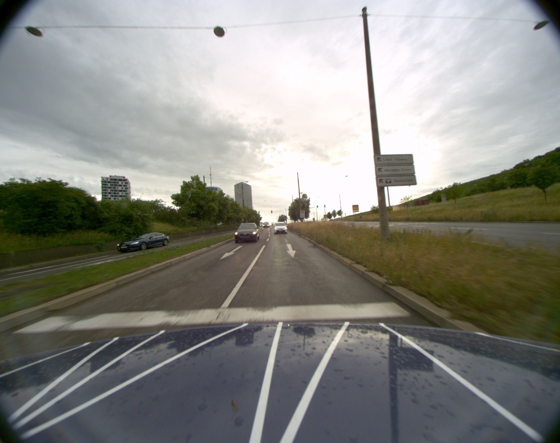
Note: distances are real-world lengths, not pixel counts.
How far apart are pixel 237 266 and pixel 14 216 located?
16.1 meters

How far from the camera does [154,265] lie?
297 inches

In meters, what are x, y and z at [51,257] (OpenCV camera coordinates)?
(-14.43, 2.15, 12.34)

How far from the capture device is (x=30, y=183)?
14.2 meters

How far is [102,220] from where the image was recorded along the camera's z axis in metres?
19.2

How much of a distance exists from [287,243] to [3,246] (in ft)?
54.8

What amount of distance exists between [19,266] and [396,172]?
2052 centimetres

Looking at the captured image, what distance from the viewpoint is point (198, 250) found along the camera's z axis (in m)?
11.4

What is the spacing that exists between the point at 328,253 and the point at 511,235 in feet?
32.8

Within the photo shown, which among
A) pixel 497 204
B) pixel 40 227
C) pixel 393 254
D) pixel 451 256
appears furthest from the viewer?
pixel 497 204

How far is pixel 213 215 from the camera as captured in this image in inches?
1531

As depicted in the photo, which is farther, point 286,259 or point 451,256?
point 286,259

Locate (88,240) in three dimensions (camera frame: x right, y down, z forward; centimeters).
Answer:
(-1480, 131, 1514)

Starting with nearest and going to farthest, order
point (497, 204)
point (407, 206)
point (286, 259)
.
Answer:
point (286, 259)
point (497, 204)
point (407, 206)

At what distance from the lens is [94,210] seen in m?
17.9

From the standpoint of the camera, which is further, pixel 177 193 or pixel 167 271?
pixel 177 193

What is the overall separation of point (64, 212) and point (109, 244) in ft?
13.1

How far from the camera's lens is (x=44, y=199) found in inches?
506

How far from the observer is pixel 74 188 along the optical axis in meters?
16.9

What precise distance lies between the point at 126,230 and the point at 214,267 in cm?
1579

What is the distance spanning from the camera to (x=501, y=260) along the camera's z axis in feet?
15.1

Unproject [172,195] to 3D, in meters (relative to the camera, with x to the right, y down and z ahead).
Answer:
(-19.59, -5.16, 35.47)

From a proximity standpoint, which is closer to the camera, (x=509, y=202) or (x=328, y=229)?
(x=328, y=229)
